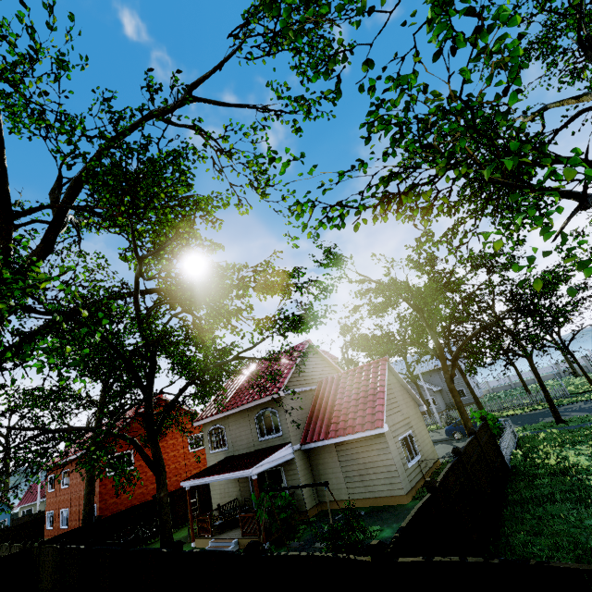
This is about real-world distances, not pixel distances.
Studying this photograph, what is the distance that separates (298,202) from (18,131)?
17230mm

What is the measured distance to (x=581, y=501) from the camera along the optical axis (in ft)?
31.2

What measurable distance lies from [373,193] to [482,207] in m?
5.79

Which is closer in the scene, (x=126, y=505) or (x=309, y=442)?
(x=309, y=442)

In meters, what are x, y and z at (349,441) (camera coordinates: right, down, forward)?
(2.78, 7.60, 15.45)

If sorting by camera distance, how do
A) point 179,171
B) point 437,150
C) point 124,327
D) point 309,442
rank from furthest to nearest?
point 124,327 → point 309,442 → point 179,171 → point 437,150

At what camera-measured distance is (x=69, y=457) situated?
24750mm

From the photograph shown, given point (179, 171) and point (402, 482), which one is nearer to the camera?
point (179, 171)

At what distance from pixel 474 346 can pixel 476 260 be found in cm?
638

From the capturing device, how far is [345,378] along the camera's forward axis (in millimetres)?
18844

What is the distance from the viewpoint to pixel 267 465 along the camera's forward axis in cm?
1462

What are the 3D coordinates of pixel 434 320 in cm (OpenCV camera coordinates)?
(876, 155, 1875)

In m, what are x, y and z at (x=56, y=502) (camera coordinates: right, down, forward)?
(-21.65, 18.72, 26.80)

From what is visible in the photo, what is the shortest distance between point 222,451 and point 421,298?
1609cm

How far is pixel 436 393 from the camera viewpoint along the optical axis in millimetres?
43219

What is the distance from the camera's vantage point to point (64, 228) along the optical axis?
15.1 meters

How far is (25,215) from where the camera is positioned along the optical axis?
41.4 ft

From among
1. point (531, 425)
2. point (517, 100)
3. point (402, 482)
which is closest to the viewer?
point (517, 100)

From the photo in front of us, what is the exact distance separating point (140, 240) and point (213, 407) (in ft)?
44.4

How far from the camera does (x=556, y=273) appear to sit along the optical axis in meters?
15.1

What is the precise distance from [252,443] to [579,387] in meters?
36.2

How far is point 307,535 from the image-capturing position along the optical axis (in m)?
13.0

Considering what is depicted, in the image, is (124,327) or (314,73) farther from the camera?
(124,327)
